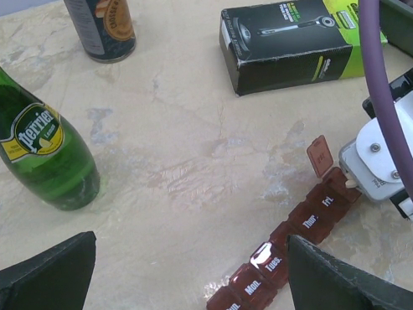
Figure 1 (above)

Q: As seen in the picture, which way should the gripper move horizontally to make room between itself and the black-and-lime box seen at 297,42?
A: left
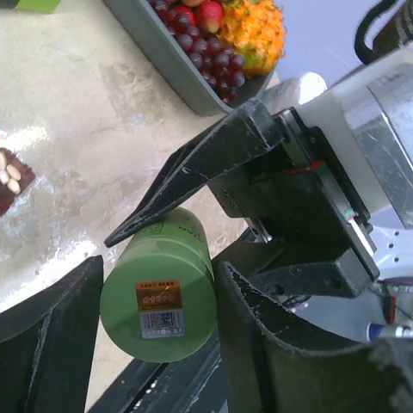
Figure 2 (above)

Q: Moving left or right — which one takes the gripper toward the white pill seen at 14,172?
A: left
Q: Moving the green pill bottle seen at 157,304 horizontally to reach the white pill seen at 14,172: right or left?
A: left
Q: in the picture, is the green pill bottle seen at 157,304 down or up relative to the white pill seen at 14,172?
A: down
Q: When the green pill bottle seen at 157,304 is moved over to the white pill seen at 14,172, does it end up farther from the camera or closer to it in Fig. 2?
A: farther
